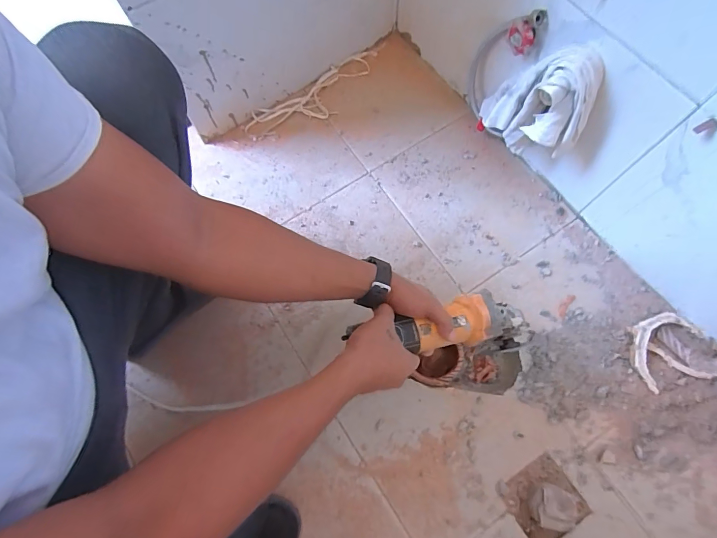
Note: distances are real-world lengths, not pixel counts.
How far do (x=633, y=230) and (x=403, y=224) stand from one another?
0.386 m

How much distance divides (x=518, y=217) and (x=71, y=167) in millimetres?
684

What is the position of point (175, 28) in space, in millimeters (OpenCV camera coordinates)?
(-281, -369, 601)

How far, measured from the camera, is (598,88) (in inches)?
21.44

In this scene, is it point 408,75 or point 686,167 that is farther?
point 408,75

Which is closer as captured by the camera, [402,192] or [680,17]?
[680,17]

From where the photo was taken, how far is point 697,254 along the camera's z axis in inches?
23.25

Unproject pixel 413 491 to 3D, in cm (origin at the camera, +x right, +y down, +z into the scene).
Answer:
(8.4, 34.1, 59.6)

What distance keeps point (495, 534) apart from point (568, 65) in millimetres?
677

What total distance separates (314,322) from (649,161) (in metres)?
0.567

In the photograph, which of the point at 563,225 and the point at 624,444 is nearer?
the point at 624,444

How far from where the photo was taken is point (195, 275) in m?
0.377

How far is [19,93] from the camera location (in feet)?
0.800

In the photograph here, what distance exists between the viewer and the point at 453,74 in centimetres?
82.3

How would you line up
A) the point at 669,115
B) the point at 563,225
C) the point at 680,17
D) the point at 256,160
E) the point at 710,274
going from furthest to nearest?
the point at 256,160 > the point at 563,225 > the point at 710,274 > the point at 669,115 > the point at 680,17

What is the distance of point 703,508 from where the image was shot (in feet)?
1.920

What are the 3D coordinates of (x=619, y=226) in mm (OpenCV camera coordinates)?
(450, -73, 672)

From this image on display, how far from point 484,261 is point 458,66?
416 millimetres

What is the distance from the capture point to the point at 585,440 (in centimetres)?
61.8

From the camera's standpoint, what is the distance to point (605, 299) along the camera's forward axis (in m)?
0.687

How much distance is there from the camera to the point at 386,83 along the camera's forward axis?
880 mm

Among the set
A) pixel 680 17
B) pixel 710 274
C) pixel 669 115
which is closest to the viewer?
pixel 680 17

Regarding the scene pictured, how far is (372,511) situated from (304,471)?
11.9 cm
